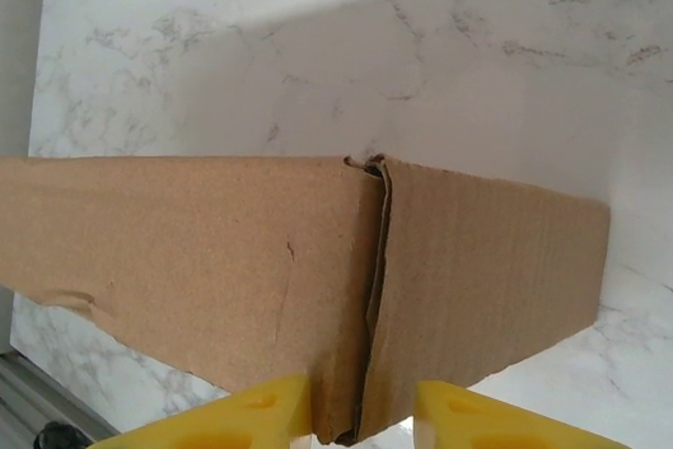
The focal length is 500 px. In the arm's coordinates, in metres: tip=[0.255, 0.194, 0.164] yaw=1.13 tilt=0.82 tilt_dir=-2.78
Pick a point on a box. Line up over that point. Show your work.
Box: at (374, 276)
Spot straight below the gripper: (364, 403)
Gap right in the image ≈ 0.004 m
Gap up in the image ≈ 0.023 m
Image right, in the arm's axes = (cos(yaw), sin(yaw)) = (cos(1.13), sin(1.13)) = (0.427, 0.904)
Image up, in the arm's axes = (-sin(yaw), cos(yaw)) = (-0.904, 0.427)
Move = gap right · image right + gap up · image up = 0.004 · (0.427, 0.904) + 0.023 · (-0.904, 0.427) = (-0.019, 0.013) m
Goal = tip + move = (0.255, 0.194) + (-0.019, 0.013) = (0.236, 0.207) m
Length of the move = √((-0.019)² + 0.013²) = 0.023 m
Lined up already (within 0.02 m)? 0.023 ≥ 0.02, so no
